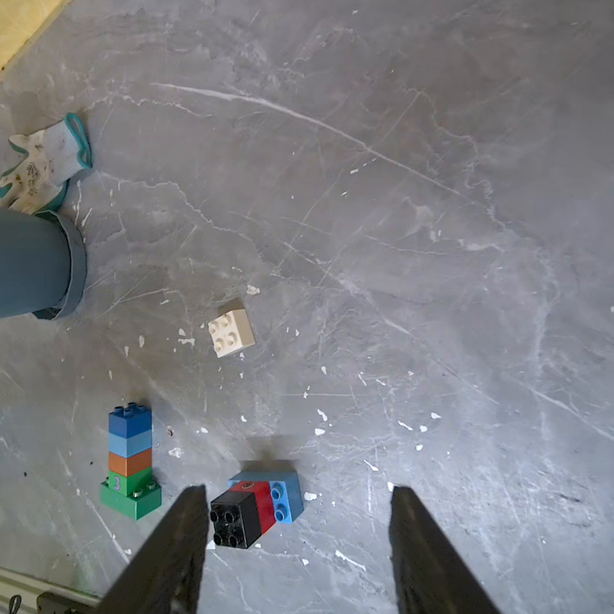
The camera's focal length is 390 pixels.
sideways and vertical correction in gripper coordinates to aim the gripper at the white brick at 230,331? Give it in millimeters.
55 left, then 104 down
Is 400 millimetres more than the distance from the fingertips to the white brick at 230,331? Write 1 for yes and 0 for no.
1
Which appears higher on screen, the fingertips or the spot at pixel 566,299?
the spot at pixel 566,299
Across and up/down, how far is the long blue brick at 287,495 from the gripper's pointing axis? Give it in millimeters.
4 left, then 200 down
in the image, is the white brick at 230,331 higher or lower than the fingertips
higher
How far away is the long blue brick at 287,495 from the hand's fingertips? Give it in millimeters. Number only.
252
